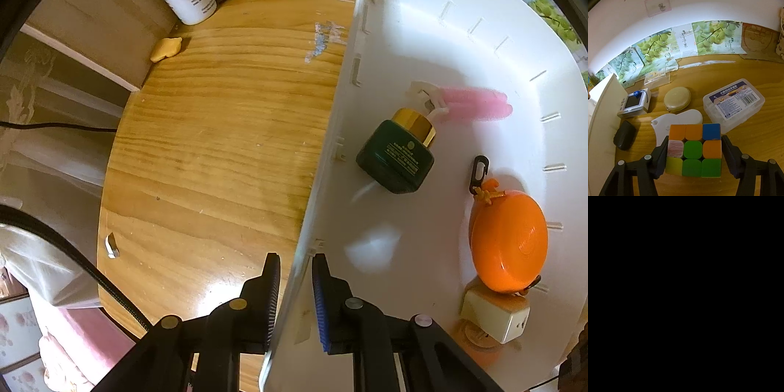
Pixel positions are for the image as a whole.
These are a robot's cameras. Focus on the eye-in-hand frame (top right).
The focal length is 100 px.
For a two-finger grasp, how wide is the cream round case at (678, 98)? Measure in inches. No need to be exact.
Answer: 2 inches
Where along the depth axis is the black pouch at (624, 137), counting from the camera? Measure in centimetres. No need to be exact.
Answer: 15 centimetres
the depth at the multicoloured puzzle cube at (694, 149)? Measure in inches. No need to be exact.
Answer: 3 inches
